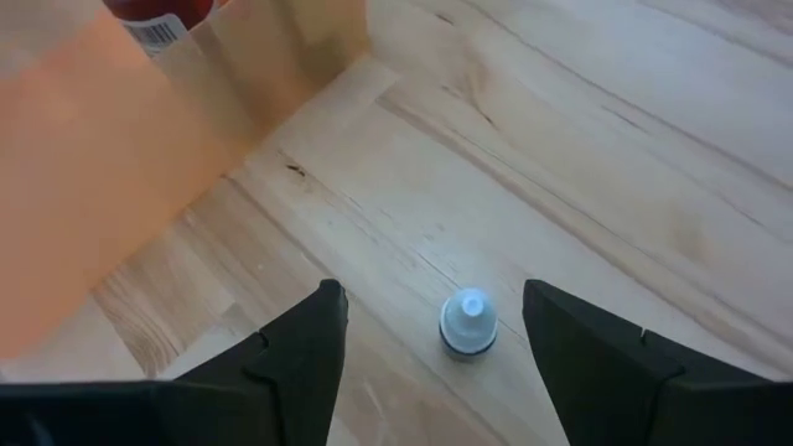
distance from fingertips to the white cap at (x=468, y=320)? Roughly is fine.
1 cm.
